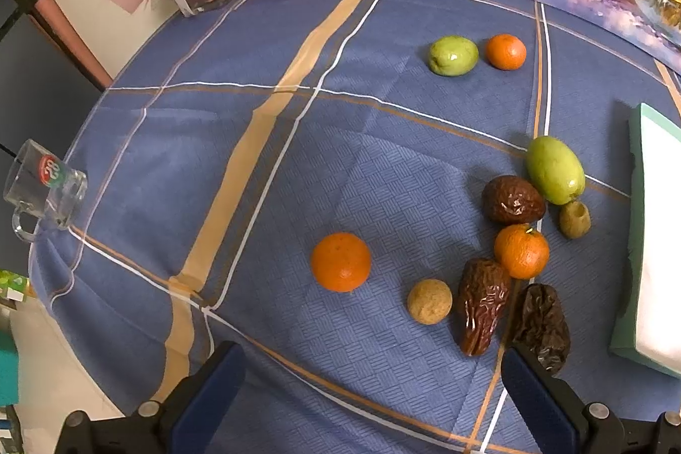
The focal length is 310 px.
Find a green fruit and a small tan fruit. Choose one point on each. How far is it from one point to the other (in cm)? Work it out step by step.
Green fruit: at (553, 166), depth ≈ 16.9 cm
Small tan fruit: at (431, 297), depth ≈ 16.9 cm
Difference across the image ≈ 11.8 cm
Depth difference = 16.9 - 16.9 = 0.0 cm
Total distance = √(difference across the image² + depth difference²) = √(11.8² + 0.0²) = 11.8 cm
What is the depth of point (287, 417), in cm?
17.2
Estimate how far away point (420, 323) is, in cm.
18.2
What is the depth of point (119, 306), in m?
0.208
